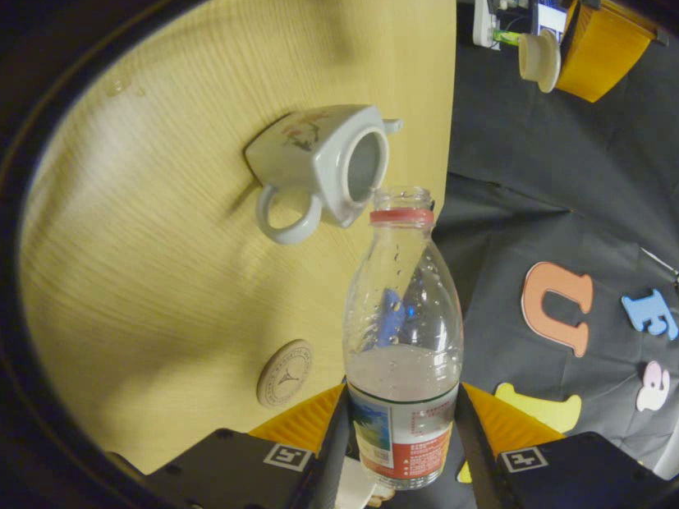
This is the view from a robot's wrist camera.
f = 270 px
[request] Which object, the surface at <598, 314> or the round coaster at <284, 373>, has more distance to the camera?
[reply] the surface at <598, 314>
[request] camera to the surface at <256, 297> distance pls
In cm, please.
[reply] 25.2 cm or so.
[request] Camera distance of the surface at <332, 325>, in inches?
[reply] The depth is 16.9 in.
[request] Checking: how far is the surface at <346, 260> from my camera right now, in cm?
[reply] About 39.0 cm.
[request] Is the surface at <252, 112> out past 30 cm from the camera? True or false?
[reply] false
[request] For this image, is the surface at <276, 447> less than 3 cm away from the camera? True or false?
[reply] false
